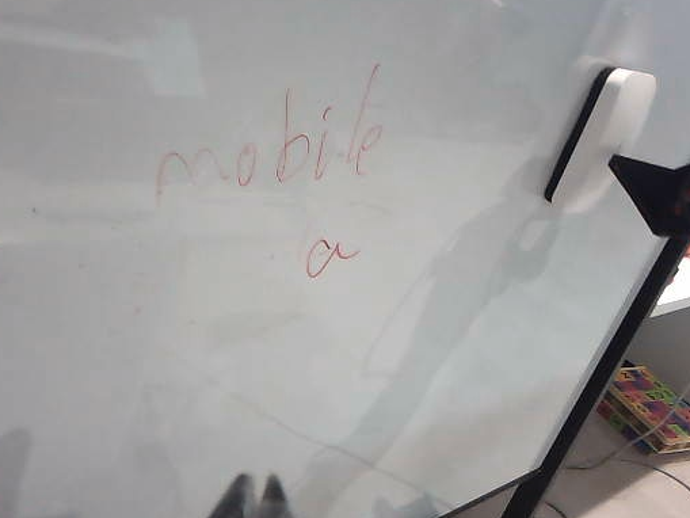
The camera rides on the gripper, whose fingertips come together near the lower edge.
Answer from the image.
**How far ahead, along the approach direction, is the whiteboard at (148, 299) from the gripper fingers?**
24.4 cm

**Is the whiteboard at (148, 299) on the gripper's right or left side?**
Left

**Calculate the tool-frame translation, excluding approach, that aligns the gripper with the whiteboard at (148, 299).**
9.5 cm to the left / 12.4 cm down

